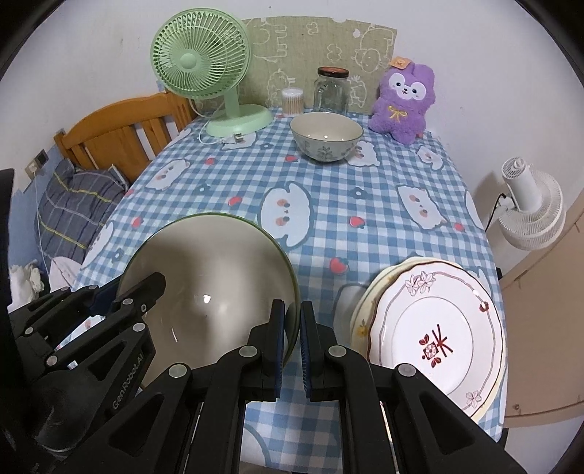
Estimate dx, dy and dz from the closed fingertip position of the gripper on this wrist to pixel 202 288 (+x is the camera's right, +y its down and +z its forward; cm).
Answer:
(-6.7, -0.8, 2.9)

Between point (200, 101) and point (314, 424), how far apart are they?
0.796 m

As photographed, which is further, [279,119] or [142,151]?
[142,151]

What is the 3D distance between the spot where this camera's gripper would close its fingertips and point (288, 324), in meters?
0.014

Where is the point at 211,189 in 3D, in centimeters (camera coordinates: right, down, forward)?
(-13.4, -10.4, 35.7)

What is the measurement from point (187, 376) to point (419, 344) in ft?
0.714

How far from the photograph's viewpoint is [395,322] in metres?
0.194

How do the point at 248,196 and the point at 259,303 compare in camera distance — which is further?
the point at 248,196

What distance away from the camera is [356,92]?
46.6 cm

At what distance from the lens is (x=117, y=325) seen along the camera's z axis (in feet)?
0.286

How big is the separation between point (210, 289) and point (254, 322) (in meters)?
0.041

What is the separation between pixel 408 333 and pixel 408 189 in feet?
0.870

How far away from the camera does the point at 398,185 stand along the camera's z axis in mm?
356

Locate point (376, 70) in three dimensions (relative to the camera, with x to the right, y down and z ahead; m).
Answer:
(0.216, -0.452, 0.399)

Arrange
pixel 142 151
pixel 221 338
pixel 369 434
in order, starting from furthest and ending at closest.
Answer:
1. pixel 142 151
2. pixel 221 338
3. pixel 369 434

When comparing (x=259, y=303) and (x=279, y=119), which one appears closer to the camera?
(x=259, y=303)

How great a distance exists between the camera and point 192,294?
157 millimetres

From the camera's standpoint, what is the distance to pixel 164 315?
5.67 inches

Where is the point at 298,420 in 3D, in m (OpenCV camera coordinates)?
(0.008, 0.169, 0.178)

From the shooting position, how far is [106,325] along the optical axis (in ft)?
0.269

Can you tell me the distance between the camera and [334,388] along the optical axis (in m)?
0.064

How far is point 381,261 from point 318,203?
128mm

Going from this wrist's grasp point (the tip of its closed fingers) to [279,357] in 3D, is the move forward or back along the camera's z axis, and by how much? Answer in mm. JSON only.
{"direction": "back", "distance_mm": 52}

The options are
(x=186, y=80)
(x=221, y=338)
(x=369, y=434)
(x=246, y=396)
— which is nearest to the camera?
(x=369, y=434)

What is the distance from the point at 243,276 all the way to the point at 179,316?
0.199 feet

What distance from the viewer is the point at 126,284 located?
0.126m

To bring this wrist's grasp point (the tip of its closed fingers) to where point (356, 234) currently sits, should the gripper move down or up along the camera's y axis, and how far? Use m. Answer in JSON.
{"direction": "up", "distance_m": 0.058}
